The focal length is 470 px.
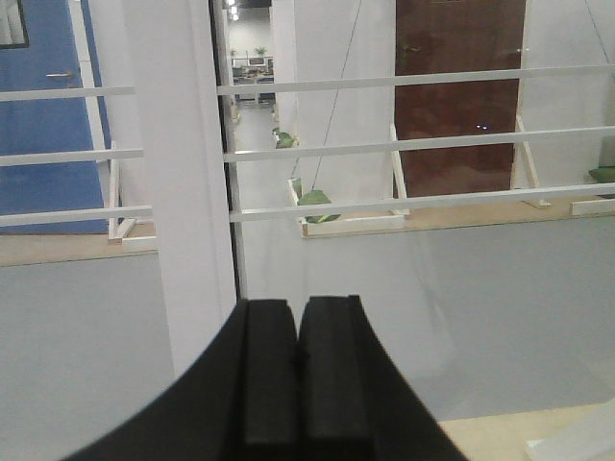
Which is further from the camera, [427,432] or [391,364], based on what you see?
[391,364]

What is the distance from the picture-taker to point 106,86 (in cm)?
51.1

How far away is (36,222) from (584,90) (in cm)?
60.8

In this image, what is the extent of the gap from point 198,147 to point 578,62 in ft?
1.31

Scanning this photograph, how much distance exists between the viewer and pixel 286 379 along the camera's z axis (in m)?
0.08

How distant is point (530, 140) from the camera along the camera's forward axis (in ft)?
1.67

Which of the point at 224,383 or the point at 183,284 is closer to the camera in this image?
the point at 224,383

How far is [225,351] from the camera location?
90 millimetres

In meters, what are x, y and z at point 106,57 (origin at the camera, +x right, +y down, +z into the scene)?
(-0.205, -0.165, 0.514)

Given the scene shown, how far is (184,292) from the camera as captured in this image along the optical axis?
0.51 m

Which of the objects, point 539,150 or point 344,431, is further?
point 539,150

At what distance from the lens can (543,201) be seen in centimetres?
52.4

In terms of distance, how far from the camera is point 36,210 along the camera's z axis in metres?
0.52

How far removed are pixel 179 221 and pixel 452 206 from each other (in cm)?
29.2

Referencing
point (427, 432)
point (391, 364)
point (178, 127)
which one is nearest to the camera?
point (427, 432)

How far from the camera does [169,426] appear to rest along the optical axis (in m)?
0.07

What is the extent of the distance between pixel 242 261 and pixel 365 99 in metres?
0.22

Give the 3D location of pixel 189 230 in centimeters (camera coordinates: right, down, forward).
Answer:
(-11.0, 2.1, 48.9)

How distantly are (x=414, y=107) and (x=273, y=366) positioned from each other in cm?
43.7

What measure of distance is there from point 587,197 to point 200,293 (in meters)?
0.45

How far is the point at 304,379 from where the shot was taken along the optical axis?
0.08 m

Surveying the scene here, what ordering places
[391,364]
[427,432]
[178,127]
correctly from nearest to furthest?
1. [427,432]
2. [391,364]
3. [178,127]

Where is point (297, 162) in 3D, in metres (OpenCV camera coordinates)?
(0.001, -0.052, 0.516)
